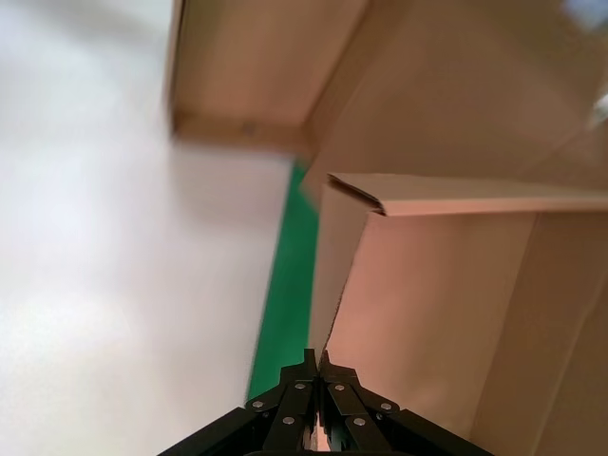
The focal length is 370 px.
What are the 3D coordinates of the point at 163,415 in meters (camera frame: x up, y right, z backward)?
(-0.144, -0.110, -0.286)

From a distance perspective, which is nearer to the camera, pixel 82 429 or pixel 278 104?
pixel 82 429

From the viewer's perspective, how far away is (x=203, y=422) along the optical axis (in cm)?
29.2

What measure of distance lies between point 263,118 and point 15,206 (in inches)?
10.05

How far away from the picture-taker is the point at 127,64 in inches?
17.68

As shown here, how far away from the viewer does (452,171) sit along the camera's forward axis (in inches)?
10.72

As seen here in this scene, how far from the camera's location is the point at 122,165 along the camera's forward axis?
376 mm

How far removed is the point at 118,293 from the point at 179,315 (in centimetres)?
5.4

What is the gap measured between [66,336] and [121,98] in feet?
0.885

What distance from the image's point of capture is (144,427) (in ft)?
0.914

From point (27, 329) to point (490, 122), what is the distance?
1.209ft

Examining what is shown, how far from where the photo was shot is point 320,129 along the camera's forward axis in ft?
1.349

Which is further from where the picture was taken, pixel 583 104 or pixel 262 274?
pixel 262 274

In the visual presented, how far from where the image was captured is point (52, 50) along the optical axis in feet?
1.370

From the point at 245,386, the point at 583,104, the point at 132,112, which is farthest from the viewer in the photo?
the point at 132,112

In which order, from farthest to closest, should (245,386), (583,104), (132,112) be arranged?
(132,112) > (245,386) > (583,104)

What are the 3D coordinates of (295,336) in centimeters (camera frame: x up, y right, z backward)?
(-9.8, -0.9, -34.2)

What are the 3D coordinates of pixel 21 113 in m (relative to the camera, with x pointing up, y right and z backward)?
(0.116, -0.284, -0.367)

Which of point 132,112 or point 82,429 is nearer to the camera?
point 82,429

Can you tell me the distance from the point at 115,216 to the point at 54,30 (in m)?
0.265

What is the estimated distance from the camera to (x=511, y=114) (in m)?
0.240

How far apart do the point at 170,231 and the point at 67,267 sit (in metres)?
0.089

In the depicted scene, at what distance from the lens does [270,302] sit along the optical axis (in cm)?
35.4
